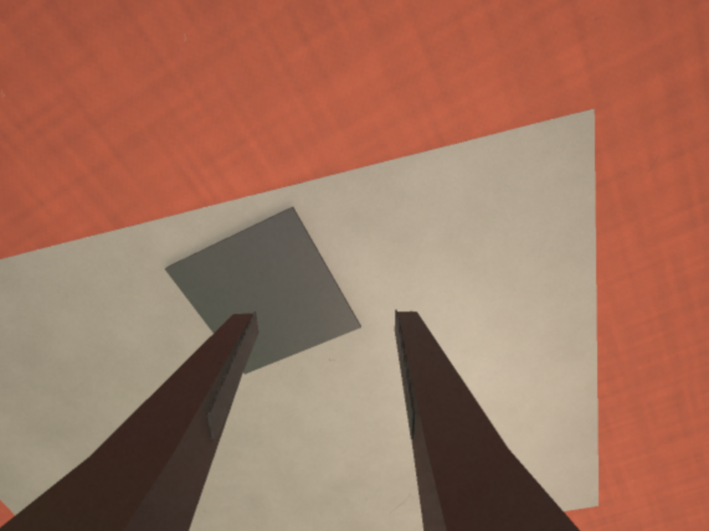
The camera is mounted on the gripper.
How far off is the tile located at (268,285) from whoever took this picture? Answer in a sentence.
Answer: The camera sees the tile located at (268,285) at a depth of 20.9 cm.
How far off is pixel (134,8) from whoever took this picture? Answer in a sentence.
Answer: The camera sees pixel (134,8) at a depth of 16.3 cm.
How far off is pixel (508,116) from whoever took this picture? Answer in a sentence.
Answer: The camera sees pixel (508,116) at a depth of 17.4 cm.
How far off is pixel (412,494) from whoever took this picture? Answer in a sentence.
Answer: The camera sees pixel (412,494) at a depth of 27.7 cm.
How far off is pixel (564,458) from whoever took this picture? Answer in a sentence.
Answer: The camera sees pixel (564,458) at a depth of 25.9 cm.
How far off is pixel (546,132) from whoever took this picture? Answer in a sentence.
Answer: The camera sees pixel (546,132) at a depth of 17.6 cm.
